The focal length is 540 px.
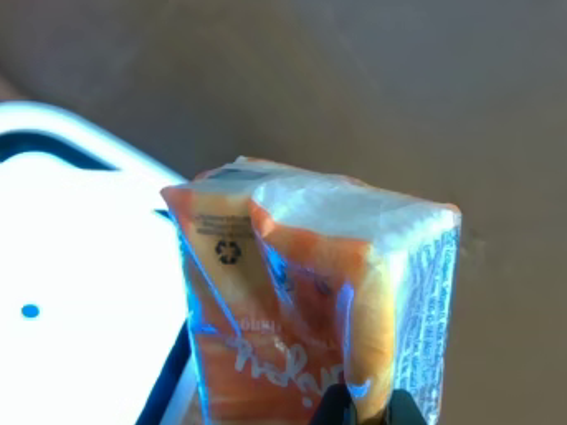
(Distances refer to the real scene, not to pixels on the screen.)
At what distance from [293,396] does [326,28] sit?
127 mm

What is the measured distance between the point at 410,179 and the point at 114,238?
0.358 feet

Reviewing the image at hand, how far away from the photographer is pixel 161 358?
0.156 meters

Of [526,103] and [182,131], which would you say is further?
[182,131]

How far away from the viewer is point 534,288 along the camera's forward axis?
0.210 metres

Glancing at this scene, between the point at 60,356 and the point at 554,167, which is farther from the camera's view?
the point at 554,167

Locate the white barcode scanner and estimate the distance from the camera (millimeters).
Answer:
(2, 321), 140 millimeters

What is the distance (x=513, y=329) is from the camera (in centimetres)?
22.9

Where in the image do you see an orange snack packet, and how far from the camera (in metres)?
(306, 305), 0.093 metres

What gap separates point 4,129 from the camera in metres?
0.145

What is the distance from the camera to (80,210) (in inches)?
5.94

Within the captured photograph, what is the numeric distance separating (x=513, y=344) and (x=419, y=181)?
0.097 m

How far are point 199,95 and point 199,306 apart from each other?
13.7 centimetres

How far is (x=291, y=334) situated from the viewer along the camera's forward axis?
0.325ft

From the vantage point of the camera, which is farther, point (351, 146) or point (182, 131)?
point (182, 131)

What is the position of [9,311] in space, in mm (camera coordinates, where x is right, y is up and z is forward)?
(-65, -24, 141)

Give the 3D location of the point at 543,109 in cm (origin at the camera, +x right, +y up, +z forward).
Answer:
(8.5, 3.4, 16.4)

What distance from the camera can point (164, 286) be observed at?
0.160m

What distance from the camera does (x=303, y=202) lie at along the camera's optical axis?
0.097m
